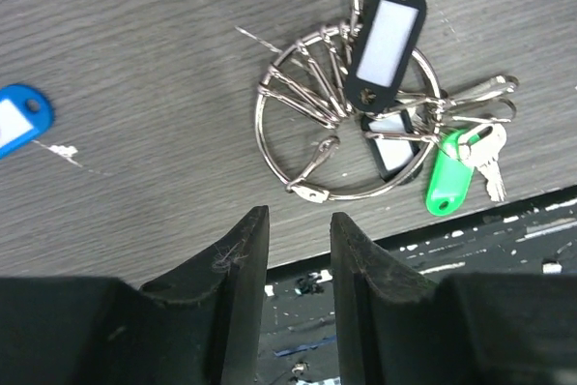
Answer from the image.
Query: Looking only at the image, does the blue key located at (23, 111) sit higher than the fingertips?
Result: yes
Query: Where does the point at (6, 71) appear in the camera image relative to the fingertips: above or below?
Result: above
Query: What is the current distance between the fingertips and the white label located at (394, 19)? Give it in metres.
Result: 0.08 metres
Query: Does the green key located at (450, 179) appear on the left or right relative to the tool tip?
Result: right
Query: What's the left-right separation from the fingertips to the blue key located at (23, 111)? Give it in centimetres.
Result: left: 11 centimetres
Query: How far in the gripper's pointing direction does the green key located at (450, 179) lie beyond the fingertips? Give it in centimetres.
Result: 4 centimetres
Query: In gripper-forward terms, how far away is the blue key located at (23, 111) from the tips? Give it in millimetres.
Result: 36 millimetres
